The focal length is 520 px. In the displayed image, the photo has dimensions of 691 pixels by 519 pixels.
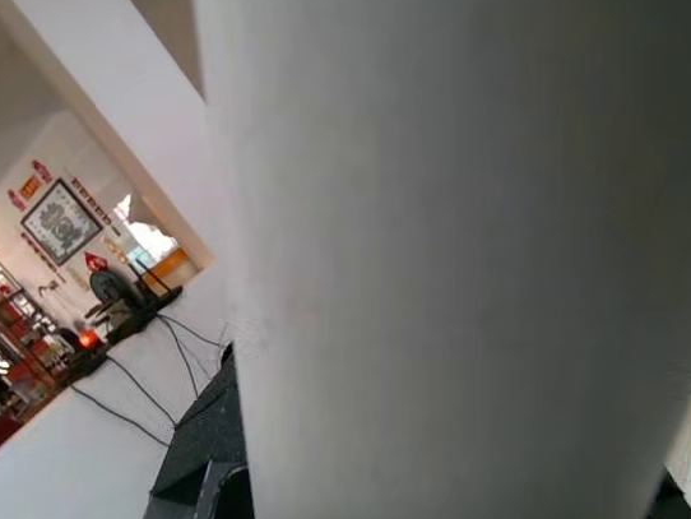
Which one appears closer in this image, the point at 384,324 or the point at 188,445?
the point at 384,324

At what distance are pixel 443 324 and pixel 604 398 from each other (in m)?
0.019

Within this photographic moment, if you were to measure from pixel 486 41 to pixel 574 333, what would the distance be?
0.027m

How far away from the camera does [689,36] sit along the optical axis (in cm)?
3.9

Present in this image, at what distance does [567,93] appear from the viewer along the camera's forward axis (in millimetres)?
41

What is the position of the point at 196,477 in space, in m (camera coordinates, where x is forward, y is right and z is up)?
(0.066, -0.019, -0.028)

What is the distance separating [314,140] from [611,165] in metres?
0.025

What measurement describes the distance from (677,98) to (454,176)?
1.8cm

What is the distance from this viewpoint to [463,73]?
0.134 feet

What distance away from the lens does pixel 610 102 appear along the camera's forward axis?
4.1 cm

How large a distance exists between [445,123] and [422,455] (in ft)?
0.110

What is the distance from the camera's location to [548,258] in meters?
0.045

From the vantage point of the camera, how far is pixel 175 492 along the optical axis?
0.212ft

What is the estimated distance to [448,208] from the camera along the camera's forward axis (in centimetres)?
4.4

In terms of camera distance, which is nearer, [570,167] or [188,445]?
[570,167]

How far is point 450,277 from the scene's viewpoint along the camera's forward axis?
0.046 metres

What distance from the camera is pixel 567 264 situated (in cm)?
4.5

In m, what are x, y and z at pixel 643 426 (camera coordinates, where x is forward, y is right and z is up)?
(0.054, 0.031, -0.017)

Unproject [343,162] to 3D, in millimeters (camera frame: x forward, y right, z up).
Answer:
(44, 0, 8)
